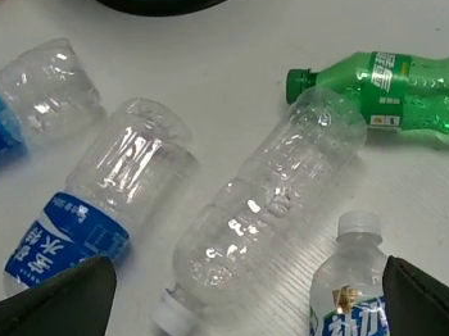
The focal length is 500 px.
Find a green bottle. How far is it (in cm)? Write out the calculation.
Pixel: (402, 91)
Opposite edges: (387, 127), (391, 54)
Apparent span = sqrt((391 - 387)^2 + (127 - 54)^2) = 73 px
True span: about 5.6 cm
Depth = focal length * true span / apparent span = 500 * 5.6 / 73 = 38.4 cm
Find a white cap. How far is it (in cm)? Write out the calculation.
Pixel: (173, 318)
Opposite edges: (157, 304), (189, 331)
Apparent span = sqrt((189 - 157)^2 + (331 - 304)^2) = 42 px
True span: about 2.9 cm
Depth = focal length * true span / apparent span = 500 * 2.9 / 42 = 34.5 cm
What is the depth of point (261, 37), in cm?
47.9
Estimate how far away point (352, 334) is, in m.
0.301
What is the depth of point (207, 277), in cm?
34.9
